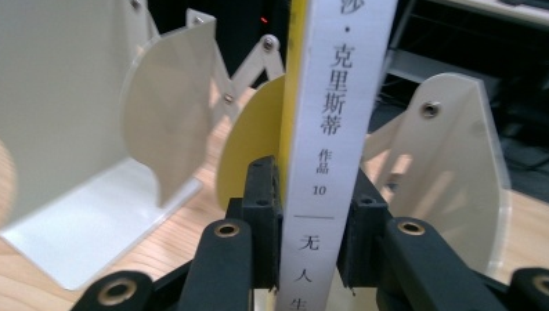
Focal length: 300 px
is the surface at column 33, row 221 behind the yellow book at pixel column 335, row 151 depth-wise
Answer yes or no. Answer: yes
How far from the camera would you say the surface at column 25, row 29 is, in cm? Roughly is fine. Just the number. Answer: 19
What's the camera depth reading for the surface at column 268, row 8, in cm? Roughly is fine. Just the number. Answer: 149
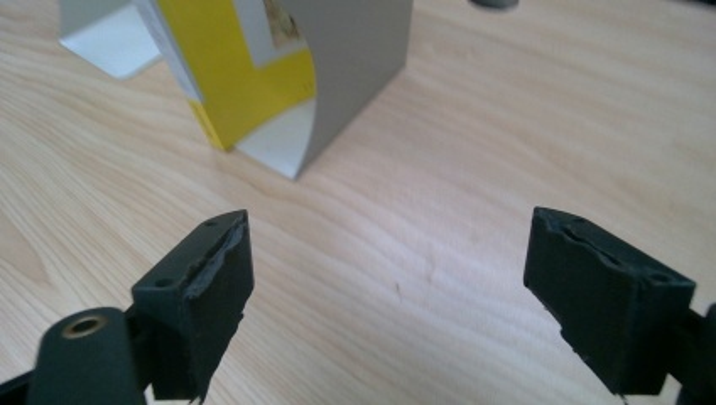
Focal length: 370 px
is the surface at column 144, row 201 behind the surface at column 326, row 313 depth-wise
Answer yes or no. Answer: yes
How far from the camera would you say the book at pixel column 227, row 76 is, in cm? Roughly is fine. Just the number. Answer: 21
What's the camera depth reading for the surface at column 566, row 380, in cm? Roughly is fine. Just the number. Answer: 16
